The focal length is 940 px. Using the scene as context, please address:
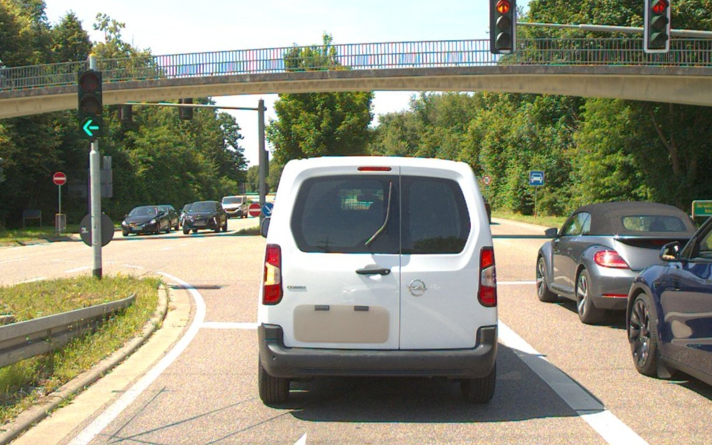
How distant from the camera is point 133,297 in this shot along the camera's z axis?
14.0 m

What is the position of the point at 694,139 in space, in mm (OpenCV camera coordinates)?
(14704, -3432, 40382)

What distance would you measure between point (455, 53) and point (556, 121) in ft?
79.6

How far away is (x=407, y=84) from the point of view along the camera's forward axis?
37375 millimetres

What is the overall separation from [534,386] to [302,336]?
2.28 metres

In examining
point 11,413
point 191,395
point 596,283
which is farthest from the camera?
point 596,283

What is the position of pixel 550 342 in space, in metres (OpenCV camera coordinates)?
(2.12, 1.24, 10.19)

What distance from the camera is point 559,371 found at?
8.36 metres

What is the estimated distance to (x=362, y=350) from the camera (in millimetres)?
6586

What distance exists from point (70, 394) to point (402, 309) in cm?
270

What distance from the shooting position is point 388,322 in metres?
6.62

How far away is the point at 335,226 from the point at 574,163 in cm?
4778

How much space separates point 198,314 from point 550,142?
47.7 m

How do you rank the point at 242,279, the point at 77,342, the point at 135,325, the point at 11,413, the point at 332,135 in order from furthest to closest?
the point at 332,135
the point at 242,279
the point at 135,325
the point at 77,342
the point at 11,413

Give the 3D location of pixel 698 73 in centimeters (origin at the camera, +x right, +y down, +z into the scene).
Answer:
(1229, -509, 3329)

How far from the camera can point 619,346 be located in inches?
394

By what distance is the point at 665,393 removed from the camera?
24.8ft

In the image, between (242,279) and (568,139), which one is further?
(568,139)

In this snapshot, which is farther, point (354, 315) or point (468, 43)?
point (468, 43)

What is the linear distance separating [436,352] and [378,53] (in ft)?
102

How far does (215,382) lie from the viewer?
7.87 metres

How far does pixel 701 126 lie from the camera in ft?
131

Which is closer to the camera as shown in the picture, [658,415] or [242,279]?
[658,415]
